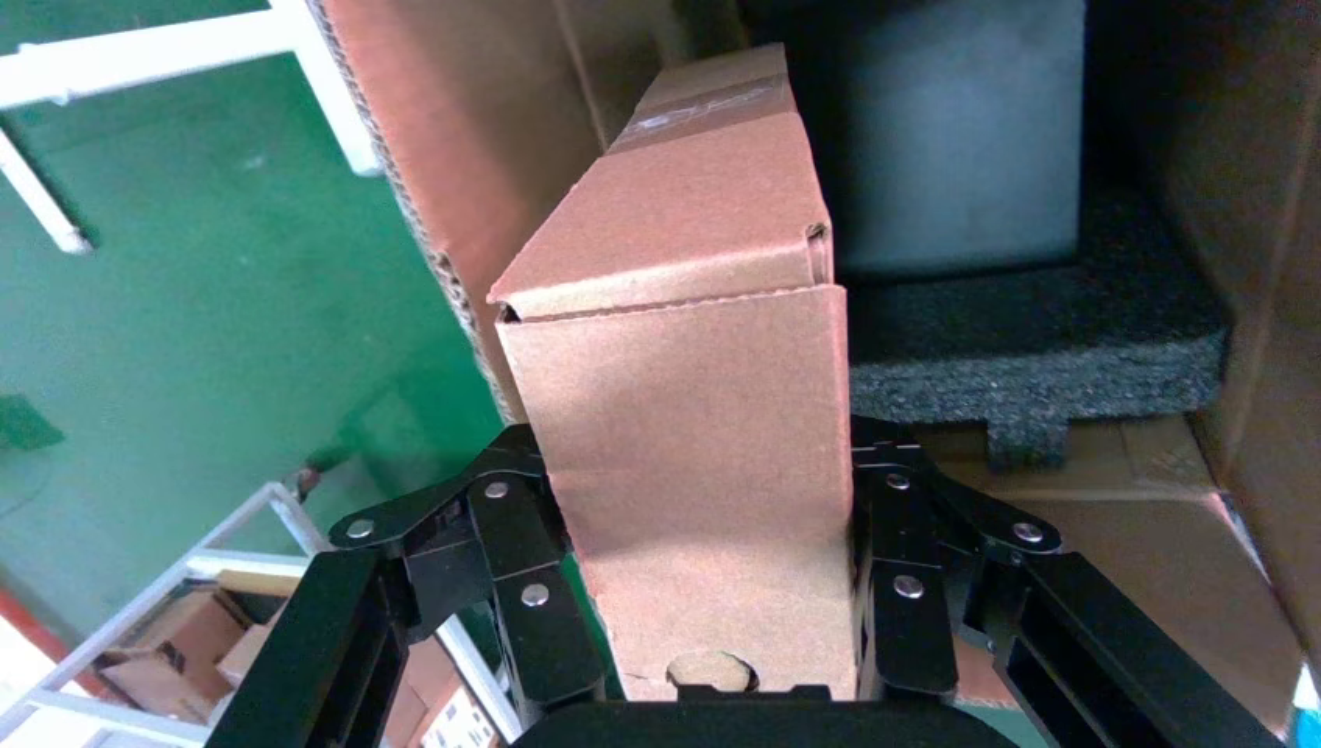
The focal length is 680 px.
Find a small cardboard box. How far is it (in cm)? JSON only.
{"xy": [667, 292], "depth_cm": 10.4}
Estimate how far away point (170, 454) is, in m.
2.17
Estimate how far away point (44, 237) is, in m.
1.70
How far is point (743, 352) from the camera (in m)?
0.11
